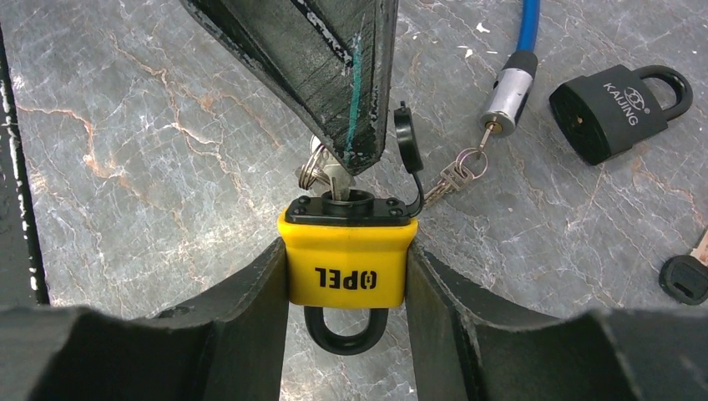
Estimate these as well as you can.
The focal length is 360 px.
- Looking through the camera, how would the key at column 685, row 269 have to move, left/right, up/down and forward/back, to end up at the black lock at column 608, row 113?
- Left by 1.7 inches / up by 3.8 inches / forward by 0.1 inches.
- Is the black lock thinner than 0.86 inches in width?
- No.
